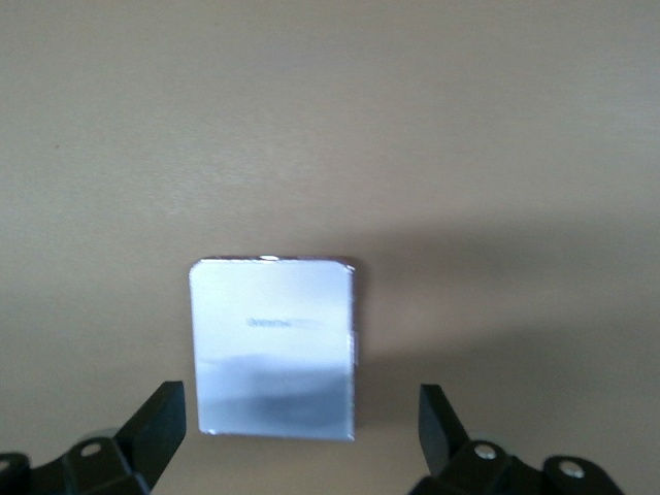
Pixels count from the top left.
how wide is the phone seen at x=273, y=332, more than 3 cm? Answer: yes
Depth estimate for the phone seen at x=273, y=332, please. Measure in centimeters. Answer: 17.7
